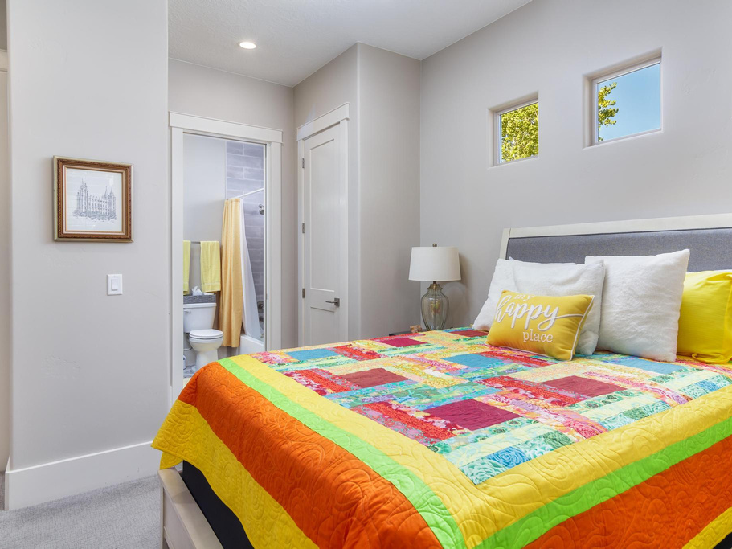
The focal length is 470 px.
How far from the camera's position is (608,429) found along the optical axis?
113cm

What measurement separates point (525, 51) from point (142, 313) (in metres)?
2.82

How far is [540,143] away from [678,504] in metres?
2.29

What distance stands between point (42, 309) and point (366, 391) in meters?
1.82

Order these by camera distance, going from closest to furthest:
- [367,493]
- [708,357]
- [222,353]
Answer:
[367,493] → [708,357] → [222,353]

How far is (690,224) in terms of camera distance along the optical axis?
217 cm

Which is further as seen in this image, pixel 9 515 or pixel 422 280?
pixel 422 280

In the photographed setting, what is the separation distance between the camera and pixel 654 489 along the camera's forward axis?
43.8 inches

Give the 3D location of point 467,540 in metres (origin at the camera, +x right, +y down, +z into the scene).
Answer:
(0.17, 0.44, 0.78)

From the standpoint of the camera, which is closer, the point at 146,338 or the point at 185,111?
the point at 146,338

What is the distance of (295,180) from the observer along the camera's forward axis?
4.35 m

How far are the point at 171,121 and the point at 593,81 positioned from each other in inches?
119

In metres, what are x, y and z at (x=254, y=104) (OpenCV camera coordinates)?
(-0.98, -1.49, 4.14)

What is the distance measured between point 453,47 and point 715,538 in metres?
3.35

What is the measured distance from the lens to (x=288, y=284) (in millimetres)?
4320

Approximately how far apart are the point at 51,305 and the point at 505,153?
2.87 meters

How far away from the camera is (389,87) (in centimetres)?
367

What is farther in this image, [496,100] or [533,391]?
[496,100]

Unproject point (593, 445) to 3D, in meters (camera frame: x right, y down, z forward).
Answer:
(0.52, 0.39, 1.06)

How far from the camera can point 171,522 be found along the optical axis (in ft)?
5.88

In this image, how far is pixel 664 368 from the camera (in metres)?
1.71

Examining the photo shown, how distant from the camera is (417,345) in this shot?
224 centimetres

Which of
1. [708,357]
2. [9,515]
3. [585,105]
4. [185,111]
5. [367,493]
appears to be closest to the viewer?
[367,493]
